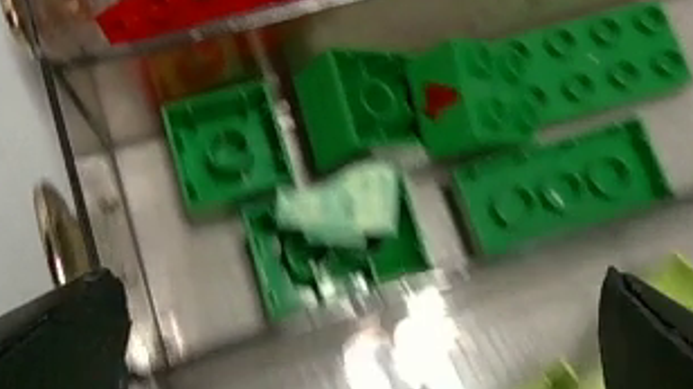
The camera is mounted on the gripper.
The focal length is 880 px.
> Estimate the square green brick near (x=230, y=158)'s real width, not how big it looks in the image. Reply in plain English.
Measured across, the square green brick near (x=230, y=158) comes to 1.3 inches.
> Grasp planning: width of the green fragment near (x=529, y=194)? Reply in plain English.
A gripper closing on the green fragment near (x=529, y=194) needs an opening of about 1.1 inches.
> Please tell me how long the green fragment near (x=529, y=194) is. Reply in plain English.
The maximum extent of the green fragment near (x=529, y=194) is roughly 2.6 inches.
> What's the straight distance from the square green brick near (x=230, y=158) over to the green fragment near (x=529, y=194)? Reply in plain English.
The estimated distance from the green fragment near (x=529, y=194) to the square green brick near (x=230, y=158) is 3.6 inches.
